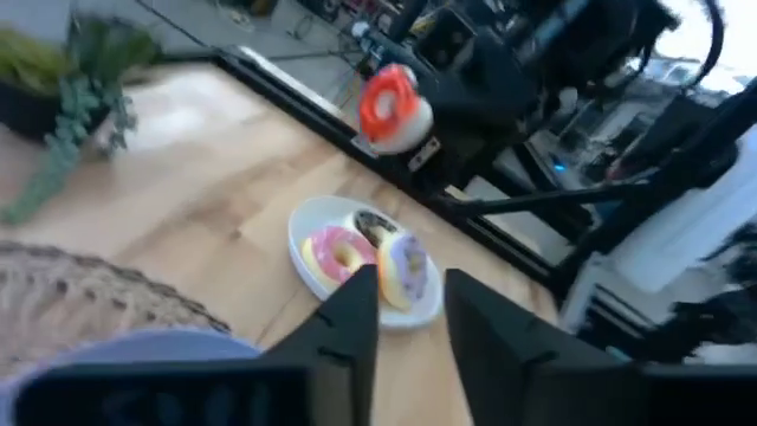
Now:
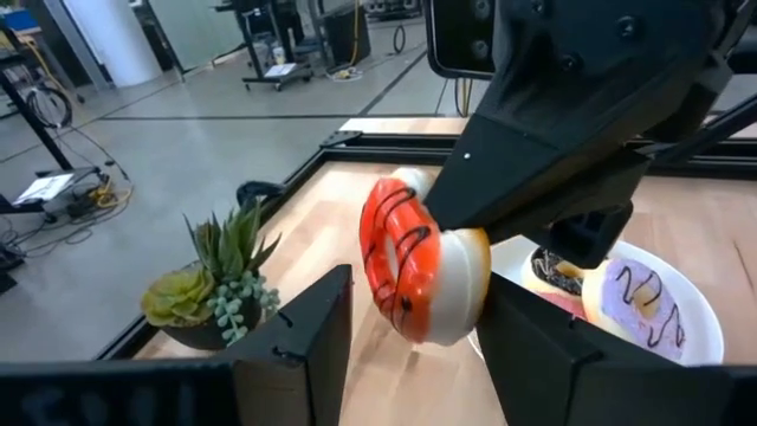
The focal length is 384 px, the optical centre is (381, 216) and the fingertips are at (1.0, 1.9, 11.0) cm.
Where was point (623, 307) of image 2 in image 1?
[404, 258]
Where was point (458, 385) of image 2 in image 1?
[265, 266]
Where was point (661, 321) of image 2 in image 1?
[418, 279]
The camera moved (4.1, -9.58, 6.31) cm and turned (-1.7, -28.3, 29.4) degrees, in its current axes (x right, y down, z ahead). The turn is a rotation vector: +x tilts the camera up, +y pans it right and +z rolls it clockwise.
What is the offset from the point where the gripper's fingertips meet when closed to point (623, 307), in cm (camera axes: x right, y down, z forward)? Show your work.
In image 1: (404, 258)
Lens distortion: small
Without the rotation = (404, 258) rotated by (1.7, 28.3, -29.4) degrees = (628, 179)
Parallax in y = 179 - 307 = -128 px
Pixels from centre = 179 - 216 = -37 px
Depth = (focal length · move down - pixels from centre · move ahead) / parallax = (384 · (-9.58) - (-37) · 6.31) / (-128) = (-3678.72 - (-233.47)) / (-128) = -3445.25 / (-128) = 26.9 cm
Right of the camera ≈ 17.1 cm
Down from the camera ≈ 6.4 cm
Offset = (right, down, depth) - fingertips = (17.1, 6.4, 26.9) - (1.0, 1.9, 11.0) = (16.1, 4.5, 15.9) cm
Between the fingers? no
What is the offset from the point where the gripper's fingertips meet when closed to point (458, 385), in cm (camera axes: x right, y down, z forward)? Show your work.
In image 1: (265, 266)
Lens distortion: small
Without the rotation = (265, 266) rotated by (1.7, 28.3, -29.4) degrees = (487, 256)
Parallax in y = 256 - 385 = -129 px
Pixels from centre = 256 - 216 = 40 px
Depth = (focal length · move down - pixels from centre · move ahead) / parallax = (384 · (-9.58) - 40 · 6.31) / (-129) = (-3678.72 - 252.4) / (-129) = -3931.12 / (-129) = 30.5 cm
Right of the camera = (x - centre x) · depth / focal length = (458 - 381) · 30.5 / 384 = 6.1 cm
Down from the camera = (y - centre y) · depth / focal length = (385 - 216) · 30.5 / 384 = 13.4 cm
Offset = (right, down, depth) - fingertips = (6.1, 13.4, 30.5) - (1.0, 1.9, 11.0) = (5.1, 11.5, 19.5) cm
Between the fingers? no
